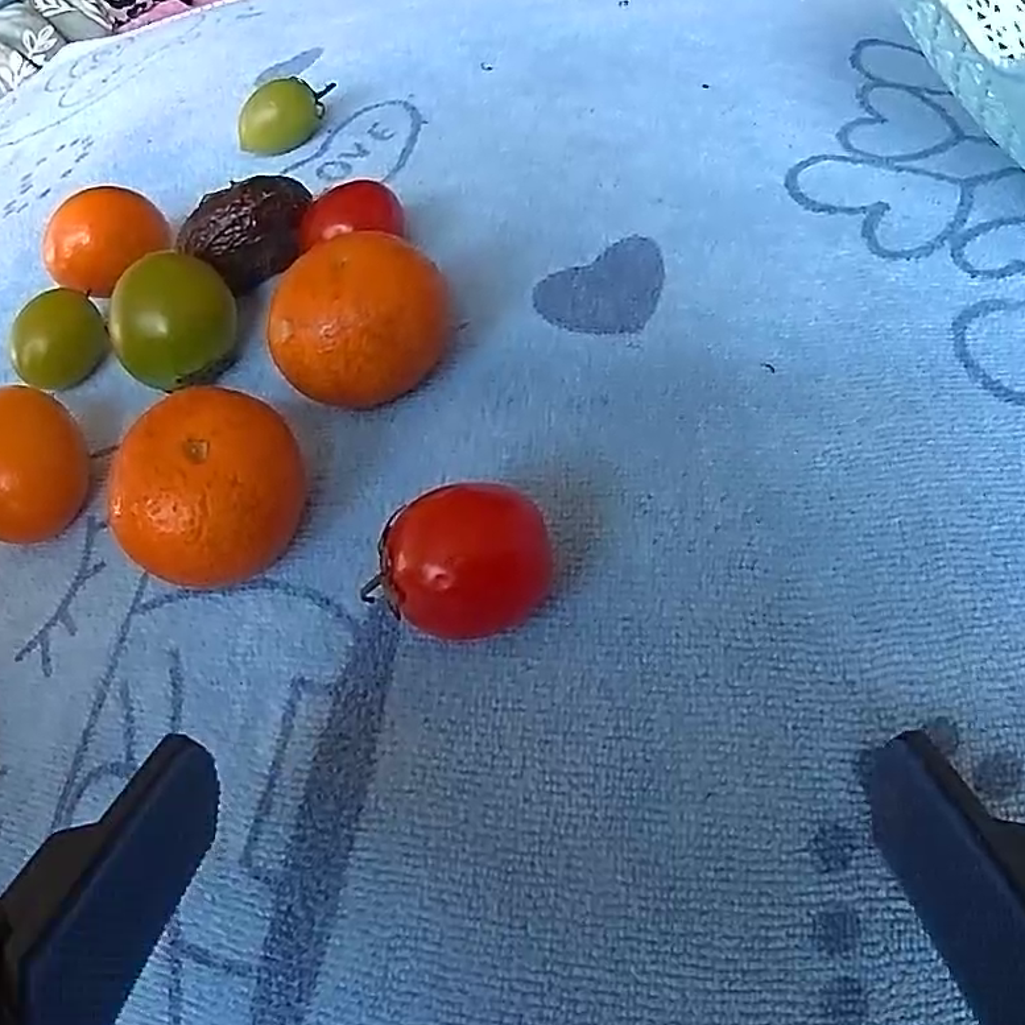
(1) If the dark wrinkled fruit located at (244, 232) is to end up where the round red tomato located at (466, 557) is now, must it go right or left in the camera view?
Solution: Right
(2) Which way would a fan aimed from the round red tomato located at (466, 557) at the dark wrinkled fruit located at (244, 232) push the air, right or left as seen by the camera?
Solution: Left
(3) Suppose a depth sensor read the round red tomato located at (466, 557) as exactly as far away as the dark wrinkled fruit located at (244, 232), and the reading for the dark wrinkled fruit located at (244, 232) was accurate. Was the reading for the round red tomato located at (466, 557) too high or too low?
Solution: Too high
(4) Would it be correct to say the round red tomato located at (466, 557) sits farther from the lens than the dark wrinkled fruit located at (244, 232)?
Solution: No
